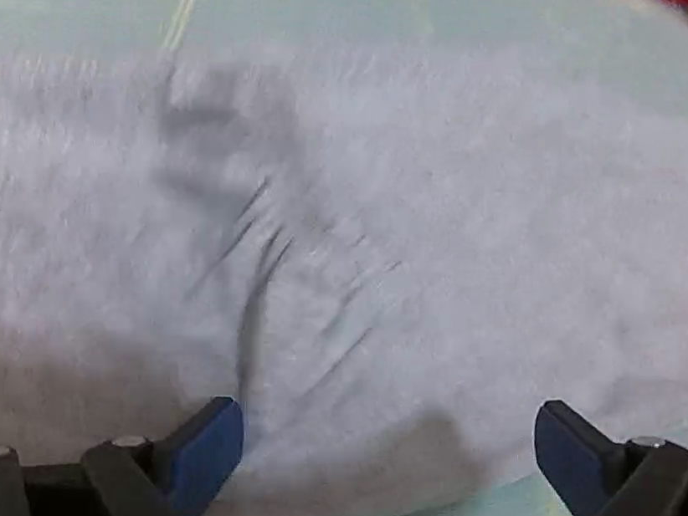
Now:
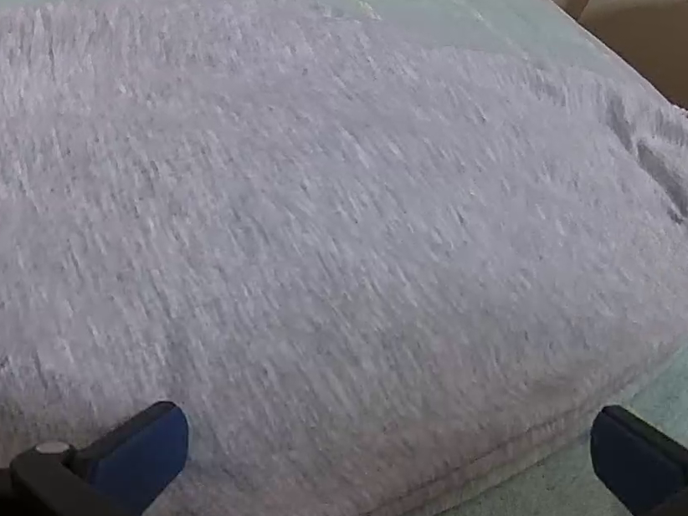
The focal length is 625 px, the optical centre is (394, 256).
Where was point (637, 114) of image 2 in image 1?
out of view
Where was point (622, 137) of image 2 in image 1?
out of view
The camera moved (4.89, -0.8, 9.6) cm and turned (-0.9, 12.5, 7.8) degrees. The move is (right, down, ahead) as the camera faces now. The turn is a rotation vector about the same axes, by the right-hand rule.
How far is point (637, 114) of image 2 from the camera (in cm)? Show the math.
In image 1: out of view, so can't triangulate
Estimated depth ≈ 40.0 cm
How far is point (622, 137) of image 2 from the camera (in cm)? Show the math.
In image 1: out of view, so can't triangulate
Estimated depth ≈ 38.8 cm
